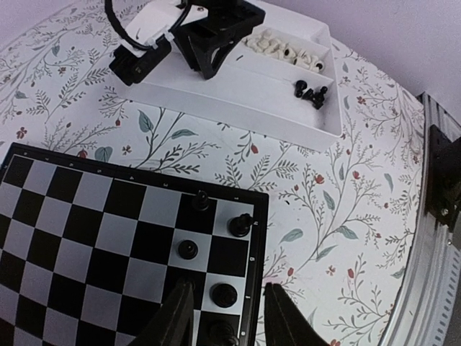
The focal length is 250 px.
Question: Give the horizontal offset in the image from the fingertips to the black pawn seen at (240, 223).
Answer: 0.4 inches to the right

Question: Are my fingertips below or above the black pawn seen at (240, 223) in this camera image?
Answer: below

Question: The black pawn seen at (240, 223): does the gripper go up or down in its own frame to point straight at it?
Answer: down

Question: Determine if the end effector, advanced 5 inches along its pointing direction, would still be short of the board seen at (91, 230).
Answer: no

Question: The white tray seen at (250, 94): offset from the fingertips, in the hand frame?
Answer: 1.0 inches to the right, 1.8 inches up, 9.6 inches forward

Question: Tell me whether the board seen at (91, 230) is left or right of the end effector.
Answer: left

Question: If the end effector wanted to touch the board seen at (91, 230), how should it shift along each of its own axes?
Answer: 4.5 inches to the left, 1.4 inches down, 3.1 inches forward

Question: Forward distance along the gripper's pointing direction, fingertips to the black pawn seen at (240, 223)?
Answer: 3.6 inches

